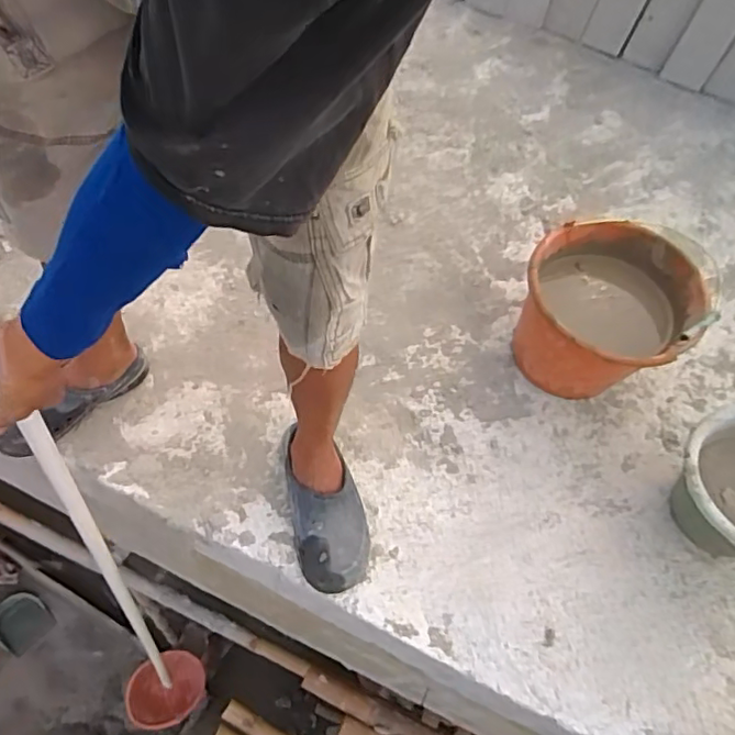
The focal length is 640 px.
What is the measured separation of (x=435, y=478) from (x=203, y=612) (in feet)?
4.21

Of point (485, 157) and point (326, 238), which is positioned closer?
point (326, 238)

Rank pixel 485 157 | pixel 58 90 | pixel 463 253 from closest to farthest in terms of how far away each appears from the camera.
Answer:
pixel 58 90, pixel 463 253, pixel 485 157

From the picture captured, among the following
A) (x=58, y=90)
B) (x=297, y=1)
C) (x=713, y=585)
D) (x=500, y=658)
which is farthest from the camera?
(x=713, y=585)

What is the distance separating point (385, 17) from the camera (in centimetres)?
26.4

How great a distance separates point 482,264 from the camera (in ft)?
4.24

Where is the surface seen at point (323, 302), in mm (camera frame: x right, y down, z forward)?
(-45, -56, 587)

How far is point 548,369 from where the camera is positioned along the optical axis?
1.12 metres

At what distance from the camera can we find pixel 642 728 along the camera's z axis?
927mm

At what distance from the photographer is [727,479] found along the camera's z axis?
1031 millimetres

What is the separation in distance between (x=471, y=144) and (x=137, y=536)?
1.07 meters

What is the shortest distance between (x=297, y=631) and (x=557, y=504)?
1.681 feet

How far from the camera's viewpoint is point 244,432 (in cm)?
104.4

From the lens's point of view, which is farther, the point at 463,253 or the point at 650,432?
the point at 463,253

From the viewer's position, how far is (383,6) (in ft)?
0.85

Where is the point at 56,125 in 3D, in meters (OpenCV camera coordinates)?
(-0.293, -0.223, 0.575)

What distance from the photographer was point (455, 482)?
42.12 inches

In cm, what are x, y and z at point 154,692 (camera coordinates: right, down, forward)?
(-69.4, 105.4, 190.1)

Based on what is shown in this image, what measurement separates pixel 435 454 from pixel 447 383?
139 millimetres

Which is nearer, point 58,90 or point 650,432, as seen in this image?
point 58,90

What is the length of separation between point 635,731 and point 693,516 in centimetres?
33.3

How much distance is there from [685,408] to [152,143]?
3.603 feet

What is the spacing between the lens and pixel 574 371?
1.10 metres
